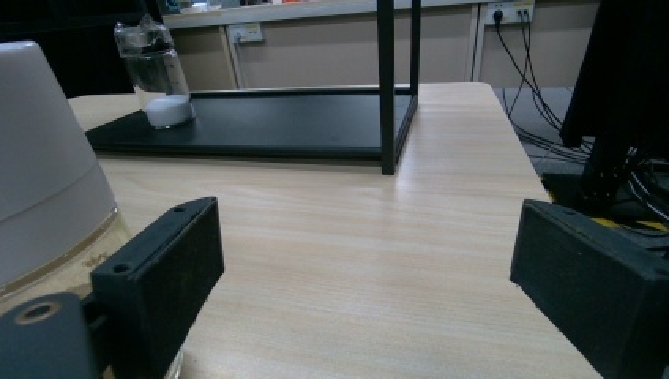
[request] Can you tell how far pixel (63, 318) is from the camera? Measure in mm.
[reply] ~54 millimetres
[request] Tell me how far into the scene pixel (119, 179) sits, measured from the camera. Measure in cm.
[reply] ~32.7 centimetres
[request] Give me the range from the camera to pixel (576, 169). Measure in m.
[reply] ~1.493 metres
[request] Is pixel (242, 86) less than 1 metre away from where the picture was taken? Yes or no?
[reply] no
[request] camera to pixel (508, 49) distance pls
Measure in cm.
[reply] ~146.8 centimetres
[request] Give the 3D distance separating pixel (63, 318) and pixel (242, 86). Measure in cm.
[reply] ~196.0 centimetres
